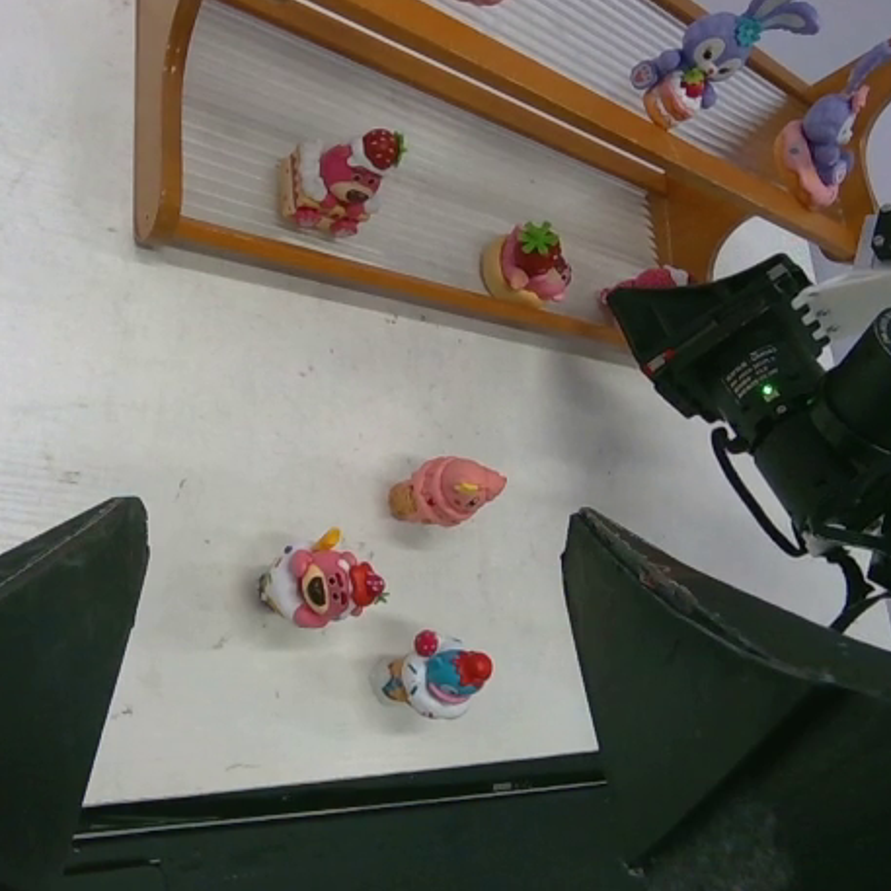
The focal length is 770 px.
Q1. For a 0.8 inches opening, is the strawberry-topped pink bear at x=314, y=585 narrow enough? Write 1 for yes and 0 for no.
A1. 0

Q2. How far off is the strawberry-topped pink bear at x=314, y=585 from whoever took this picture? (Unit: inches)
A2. It's about 13.1 inches away.

